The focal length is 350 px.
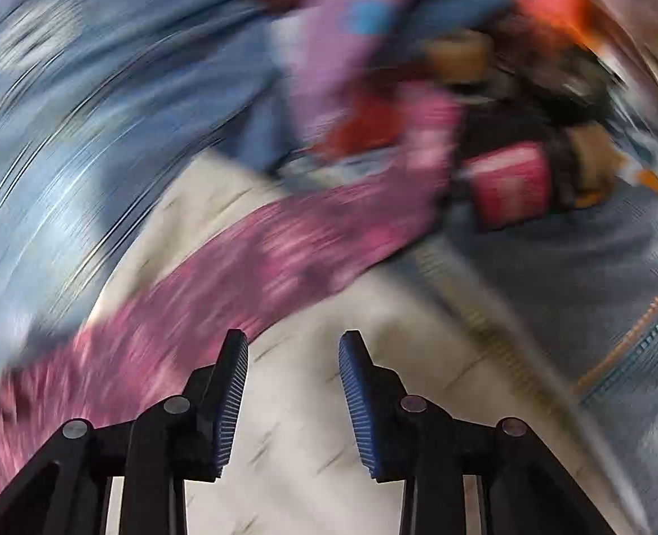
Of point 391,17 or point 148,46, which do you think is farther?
point 148,46

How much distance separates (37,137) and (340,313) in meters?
0.354

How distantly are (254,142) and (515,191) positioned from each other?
26.6 centimetres

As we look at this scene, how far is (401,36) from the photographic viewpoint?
153 millimetres

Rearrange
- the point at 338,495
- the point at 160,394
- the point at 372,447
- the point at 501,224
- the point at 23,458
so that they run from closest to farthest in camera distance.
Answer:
the point at 372,447
the point at 338,495
the point at 501,224
the point at 160,394
the point at 23,458

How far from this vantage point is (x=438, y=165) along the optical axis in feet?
0.489

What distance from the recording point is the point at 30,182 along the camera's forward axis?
0.262m

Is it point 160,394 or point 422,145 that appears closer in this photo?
point 422,145

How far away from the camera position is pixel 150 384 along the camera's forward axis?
0.200 m

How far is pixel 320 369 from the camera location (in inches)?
6.26

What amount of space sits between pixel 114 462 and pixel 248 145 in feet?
1.042

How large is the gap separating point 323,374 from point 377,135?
0.170m

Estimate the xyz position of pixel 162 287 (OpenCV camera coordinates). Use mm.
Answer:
(-135, 18, 261)

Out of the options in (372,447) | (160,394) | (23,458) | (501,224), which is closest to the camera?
(372,447)

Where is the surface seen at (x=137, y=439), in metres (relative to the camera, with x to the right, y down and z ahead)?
(-0.041, 0.039, 0.061)

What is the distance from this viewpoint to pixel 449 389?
13.0 centimetres

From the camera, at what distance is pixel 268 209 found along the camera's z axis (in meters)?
0.246

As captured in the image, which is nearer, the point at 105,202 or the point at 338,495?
the point at 338,495

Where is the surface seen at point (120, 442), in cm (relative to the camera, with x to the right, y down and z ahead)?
(-4.8, 4.3, 6.4)

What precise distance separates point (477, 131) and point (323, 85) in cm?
9.5

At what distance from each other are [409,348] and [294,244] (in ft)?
0.288

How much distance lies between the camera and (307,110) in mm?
215

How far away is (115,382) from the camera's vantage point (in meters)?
0.208
